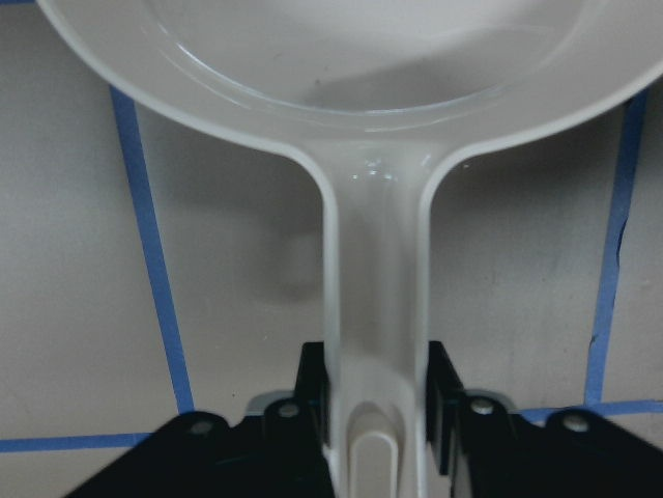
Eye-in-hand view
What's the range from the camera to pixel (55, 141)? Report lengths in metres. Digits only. 0.229
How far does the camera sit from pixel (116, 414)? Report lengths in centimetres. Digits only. 28.3
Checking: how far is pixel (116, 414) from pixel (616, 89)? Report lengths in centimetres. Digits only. 29.3
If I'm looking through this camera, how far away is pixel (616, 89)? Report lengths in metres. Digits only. 0.142
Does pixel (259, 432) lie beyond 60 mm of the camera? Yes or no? yes
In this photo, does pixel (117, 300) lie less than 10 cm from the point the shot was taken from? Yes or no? no
